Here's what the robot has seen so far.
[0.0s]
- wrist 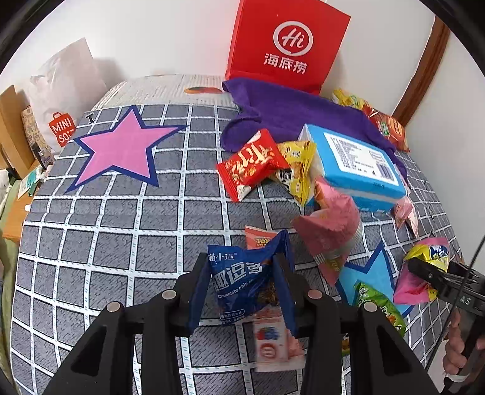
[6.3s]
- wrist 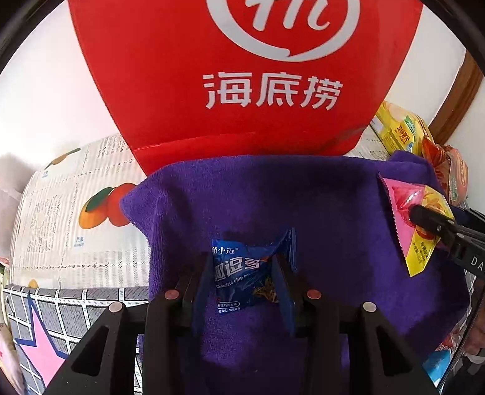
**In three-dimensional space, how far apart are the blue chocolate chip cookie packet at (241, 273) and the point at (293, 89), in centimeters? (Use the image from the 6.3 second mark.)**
12.3

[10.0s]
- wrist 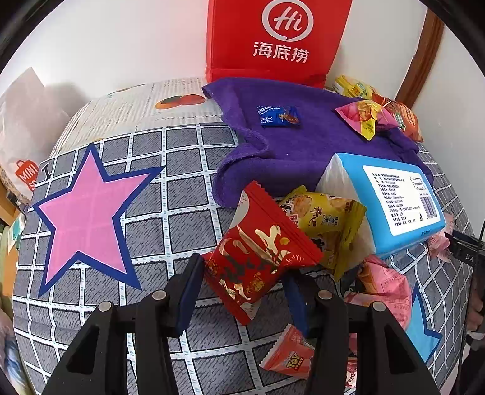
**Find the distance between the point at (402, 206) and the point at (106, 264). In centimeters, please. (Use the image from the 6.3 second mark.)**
27.6

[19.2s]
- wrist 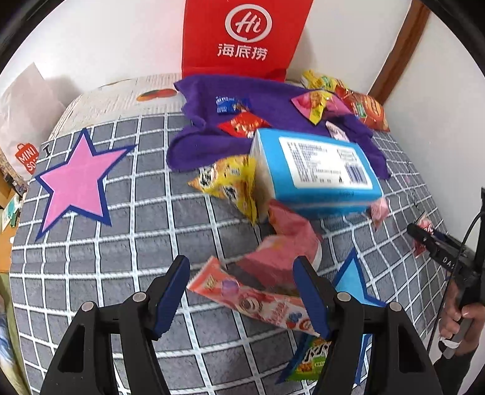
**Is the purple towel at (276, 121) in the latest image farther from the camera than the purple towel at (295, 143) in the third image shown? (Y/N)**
Y

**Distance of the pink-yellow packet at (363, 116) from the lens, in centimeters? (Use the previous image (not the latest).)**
25.4

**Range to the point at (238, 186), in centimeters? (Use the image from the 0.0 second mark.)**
19.5

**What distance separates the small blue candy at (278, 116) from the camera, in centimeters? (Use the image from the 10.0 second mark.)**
23.3

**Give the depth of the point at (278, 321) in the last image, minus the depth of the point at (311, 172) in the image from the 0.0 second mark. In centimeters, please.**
-6.6

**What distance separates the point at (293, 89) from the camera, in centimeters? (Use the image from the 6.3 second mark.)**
11.0

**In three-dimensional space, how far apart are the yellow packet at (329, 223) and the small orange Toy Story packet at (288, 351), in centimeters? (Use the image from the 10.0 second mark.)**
9.1

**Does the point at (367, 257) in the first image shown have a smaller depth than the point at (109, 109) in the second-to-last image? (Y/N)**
Y

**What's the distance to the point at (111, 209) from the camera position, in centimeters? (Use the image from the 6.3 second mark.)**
15.8

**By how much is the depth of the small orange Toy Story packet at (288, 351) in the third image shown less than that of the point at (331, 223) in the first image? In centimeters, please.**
4.3

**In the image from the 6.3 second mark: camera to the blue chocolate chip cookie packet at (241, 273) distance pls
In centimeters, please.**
11.0

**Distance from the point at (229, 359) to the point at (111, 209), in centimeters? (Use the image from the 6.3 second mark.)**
17.0

